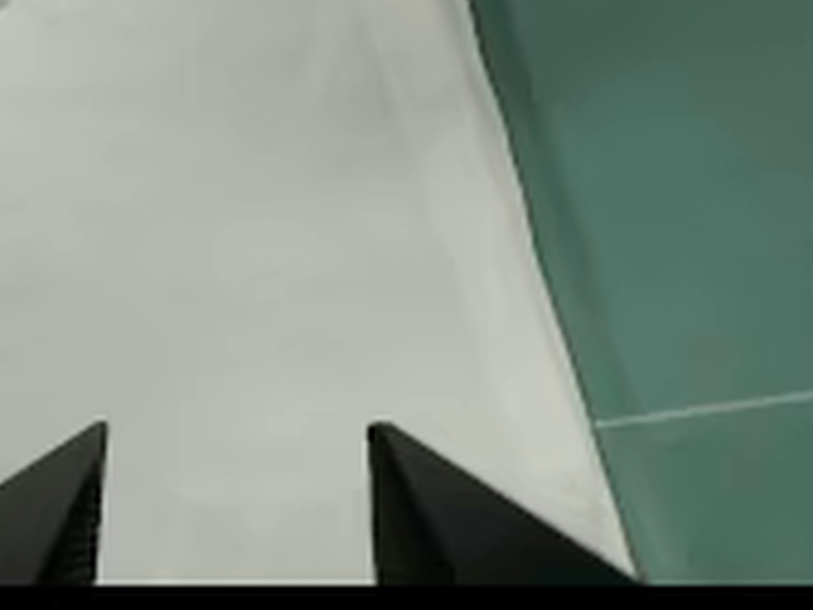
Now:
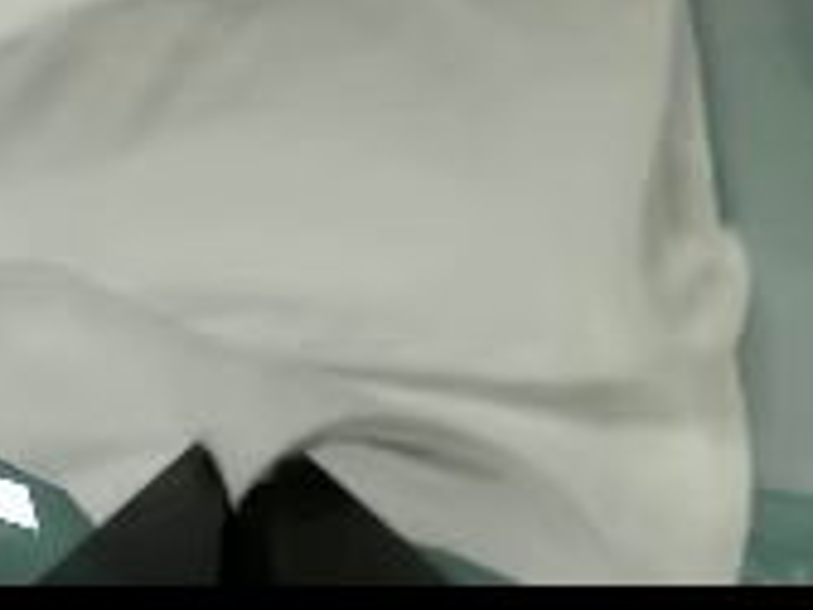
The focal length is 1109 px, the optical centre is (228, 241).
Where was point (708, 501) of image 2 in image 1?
out of view
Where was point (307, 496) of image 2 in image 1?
on the gripper
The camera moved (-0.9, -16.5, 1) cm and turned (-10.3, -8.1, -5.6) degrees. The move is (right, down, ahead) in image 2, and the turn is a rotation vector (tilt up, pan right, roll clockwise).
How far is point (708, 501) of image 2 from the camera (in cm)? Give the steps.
Same point in image 1: out of view, so can't triangulate
Depth ≈ 21.4 cm
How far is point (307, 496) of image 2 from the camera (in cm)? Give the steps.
Same point in image 1: it moves with the camera, so can't triangulate
Depth ≈ 15.9 cm
